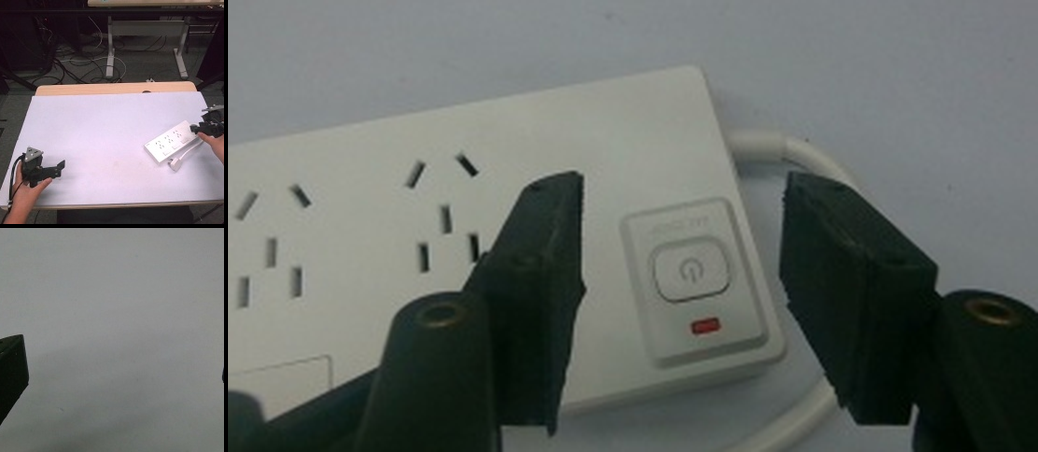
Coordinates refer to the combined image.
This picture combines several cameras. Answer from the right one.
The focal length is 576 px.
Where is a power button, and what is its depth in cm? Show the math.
Pixel: (685, 268)
Opposite edges: (657, 276), (727, 262)
Size in pixels = √((727 − 657)² + (276 − 262)²) = 71 px
True size ≈ 1.8 cm
Depth = focal length × true size ÷ size in pixels = 576 × 1.8 ÷ 71 = 14.6 cm
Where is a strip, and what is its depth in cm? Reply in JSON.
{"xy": [337, 235], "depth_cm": 14.7}
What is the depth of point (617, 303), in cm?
14.0
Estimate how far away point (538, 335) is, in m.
0.073
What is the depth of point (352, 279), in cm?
14.2
